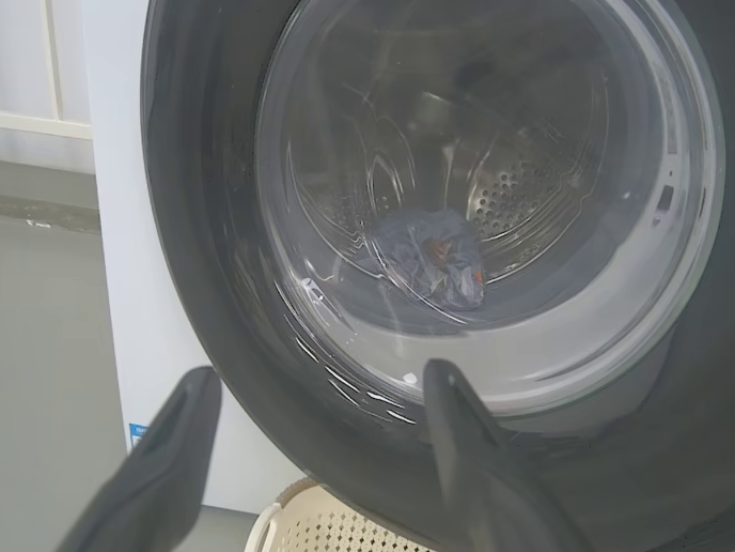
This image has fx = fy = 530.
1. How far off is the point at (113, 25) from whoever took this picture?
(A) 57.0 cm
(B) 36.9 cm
B
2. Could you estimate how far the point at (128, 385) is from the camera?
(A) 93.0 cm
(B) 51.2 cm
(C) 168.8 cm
B
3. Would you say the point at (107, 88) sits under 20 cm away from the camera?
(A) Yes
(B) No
B
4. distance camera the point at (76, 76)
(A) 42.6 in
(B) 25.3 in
A
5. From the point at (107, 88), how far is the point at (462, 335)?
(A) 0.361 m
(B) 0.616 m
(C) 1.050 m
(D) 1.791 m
A
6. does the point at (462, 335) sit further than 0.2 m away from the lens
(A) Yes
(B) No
A
